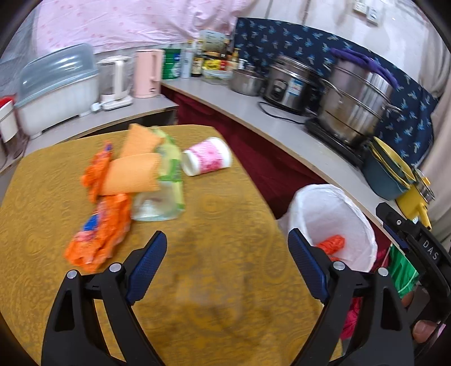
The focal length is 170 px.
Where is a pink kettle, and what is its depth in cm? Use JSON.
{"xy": [146, 73], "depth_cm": 62.0}
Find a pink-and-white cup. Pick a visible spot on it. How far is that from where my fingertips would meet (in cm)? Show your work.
Where the fingertips would meet: pixel (225, 227), depth ≈ 13.1 cm
Pink-and-white cup: pixel (207, 156), depth ≈ 33.8 cm
Ahead = object depth - fingertip depth = 33.8 - 13.1 = 20.7 cm
Right of the fingertips ≈ -3.8 cm
Down from the fingertips ≈ -8.6 cm
Total distance = sqrt(ahead^2 + right^2 + down^2) = sqrt(20.7^2 + (-3.8)^2 + (-8.6)^2) = 22.7 cm
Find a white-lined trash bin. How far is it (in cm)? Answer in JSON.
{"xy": [335, 203], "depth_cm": 40.8}
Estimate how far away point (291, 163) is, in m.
0.517
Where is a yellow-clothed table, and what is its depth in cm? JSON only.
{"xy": [219, 214], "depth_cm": 30.0}
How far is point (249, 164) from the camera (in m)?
0.730
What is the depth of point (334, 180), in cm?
41.6
